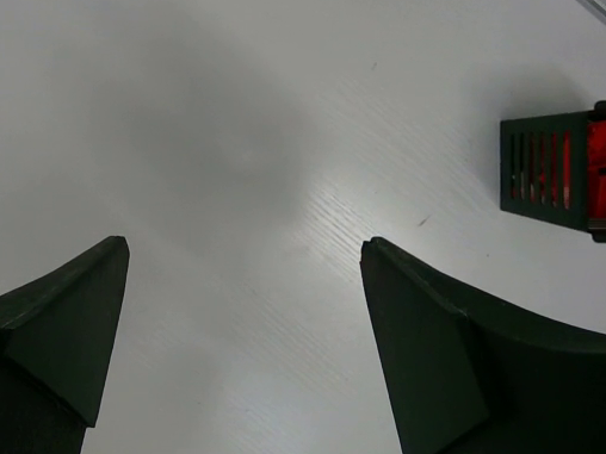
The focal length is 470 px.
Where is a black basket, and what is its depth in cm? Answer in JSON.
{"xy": [536, 163], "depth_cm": 32.9}
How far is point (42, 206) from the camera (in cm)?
39.9
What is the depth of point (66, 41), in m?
0.390
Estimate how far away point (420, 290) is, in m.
0.100
